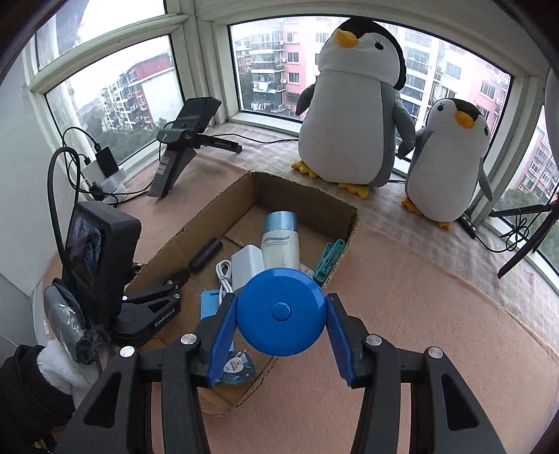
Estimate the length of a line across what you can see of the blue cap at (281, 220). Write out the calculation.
Actual size ≈ 4.0 cm
Edge pixels: (264, 222), (296, 220)
Size in pixels = sqrt((296 - 264)^2 + (222 - 220)^2) = 32 px
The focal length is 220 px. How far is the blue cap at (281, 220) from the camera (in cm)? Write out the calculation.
Distance = focal length * actual size / size in pixels = 220 * 4.0 / 32 = 27.5 cm
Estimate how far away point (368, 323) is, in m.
0.224
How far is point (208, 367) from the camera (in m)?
0.065
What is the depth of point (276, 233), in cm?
25.5
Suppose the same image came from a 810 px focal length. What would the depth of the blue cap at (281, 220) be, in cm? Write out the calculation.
Distance = focal length * actual size / size in pixels = 810 * 4.0 / 32 = 101.2 cm
